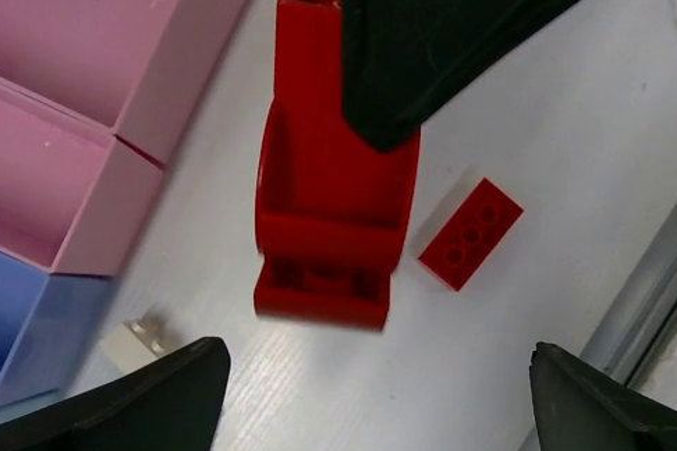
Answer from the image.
**Question:** with the small red lego at 488,212 stationary, does the gripper need to move left to line up with it? Yes or no?
**Answer:** no

**Question:** From the gripper, is the wider pink bin at 113,48 toward the left or right edge of the image?
**Answer:** left

**Question:** Direction in the image for moving the wider pink bin at 113,48 to the small red lego at 488,212? Answer up or down.
**Answer:** down

